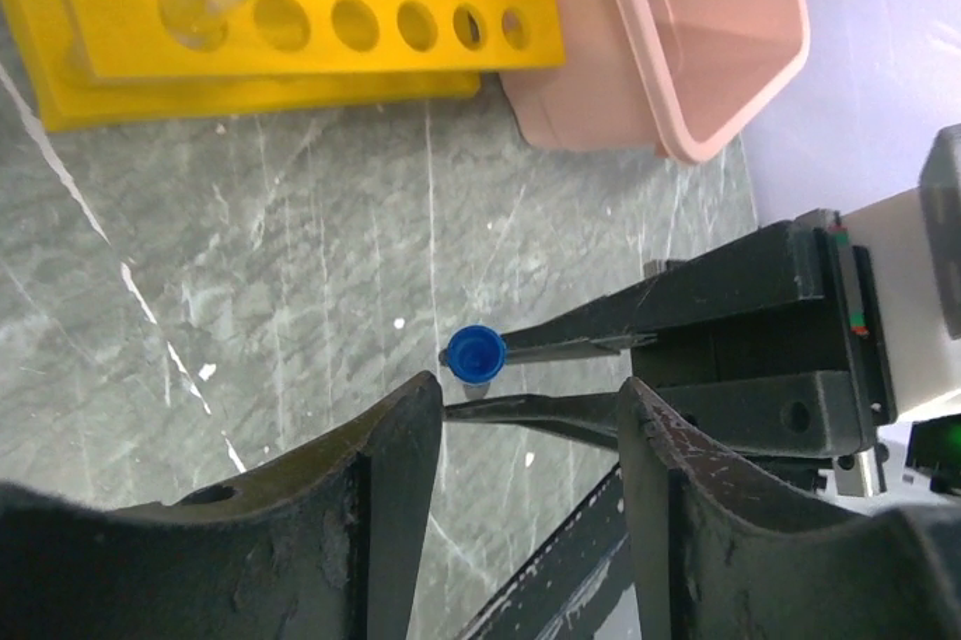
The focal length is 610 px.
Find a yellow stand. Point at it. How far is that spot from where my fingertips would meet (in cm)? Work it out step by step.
Where the fingertips would meet: pixel (528, 379), depth ~ 14.9 cm
Yellow stand: pixel (334, 38), depth ~ 24.6 cm
Ahead = object depth - fingertip depth = 24.6 - 14.9 = 9.7 cm
Right of the fingertips ~ -8.4 cm
Down from the fingertips ~ -12.8 cm
Distance = sqrt(ahead**2 + right**2 + down**2) = sqrt(9.7**2 + (-8.4)**2 + (-12.8)**2) = 18.1 cm
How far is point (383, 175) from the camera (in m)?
0.367
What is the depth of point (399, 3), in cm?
26.8
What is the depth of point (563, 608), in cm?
50.5
